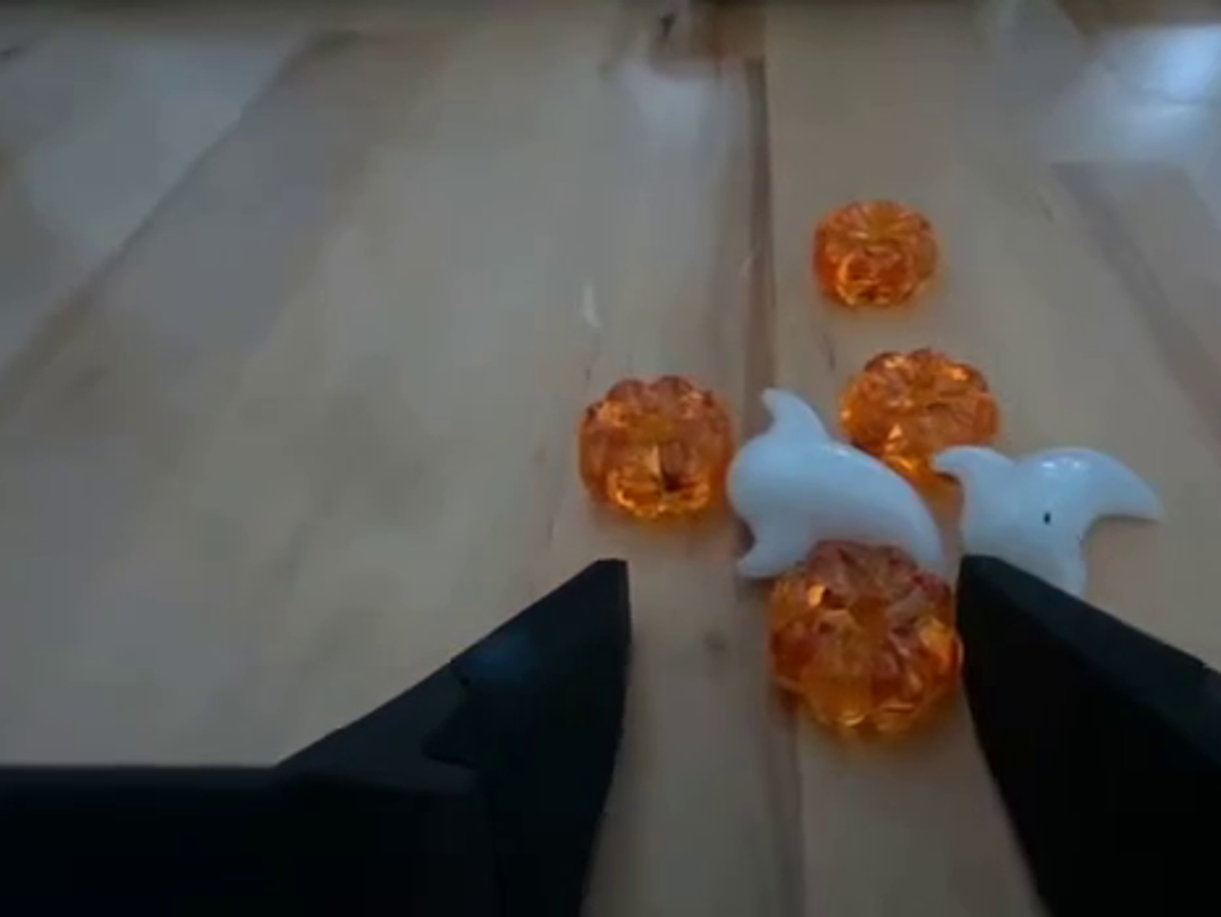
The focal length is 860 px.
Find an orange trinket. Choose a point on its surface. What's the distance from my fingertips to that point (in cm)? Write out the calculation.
Where the fingertips would meet: pixel (793, 595), depth ≈ 10.9 cm
Orange trinket: pixel (860, 632), depth ≈ 10.0 cm
Ahead = object depth - fingertip depth = 10.0 - 10.9 = -0.9 cm
Right of the fingertips ≈ 0.7 cm
Down from the fingertips ≈ 0.3 cm
Total distance = sqrt(ahead^2 + right^2 + down^2) = sqrt((-0.9)^2 + 0.7^2 + 0.3^2) = 1.2 cm
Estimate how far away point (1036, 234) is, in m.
0.172
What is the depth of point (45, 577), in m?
0.120
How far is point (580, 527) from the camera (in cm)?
12.3
